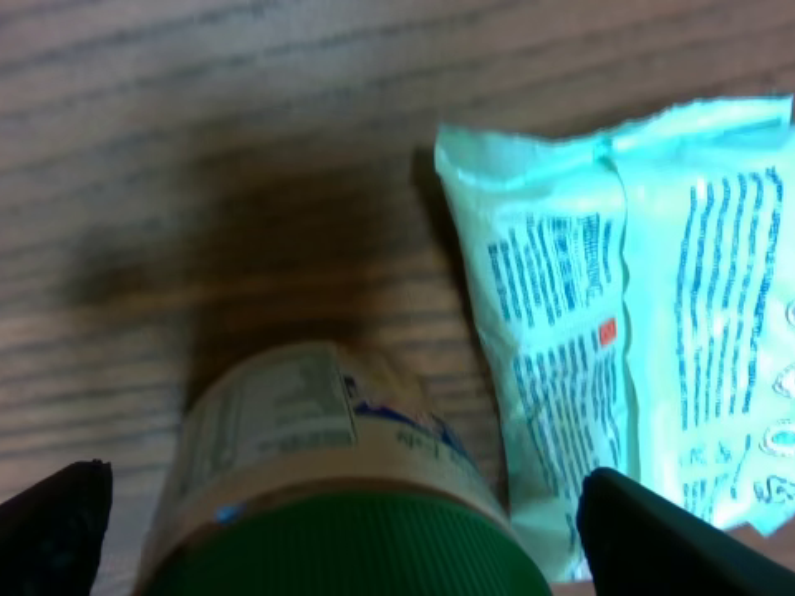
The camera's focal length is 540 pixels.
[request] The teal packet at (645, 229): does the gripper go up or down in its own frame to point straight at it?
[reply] up
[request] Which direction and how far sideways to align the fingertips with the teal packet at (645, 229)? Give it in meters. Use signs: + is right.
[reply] +0.058
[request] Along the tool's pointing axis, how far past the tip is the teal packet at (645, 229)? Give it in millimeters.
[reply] 29
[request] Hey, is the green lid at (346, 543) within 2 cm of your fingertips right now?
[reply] No
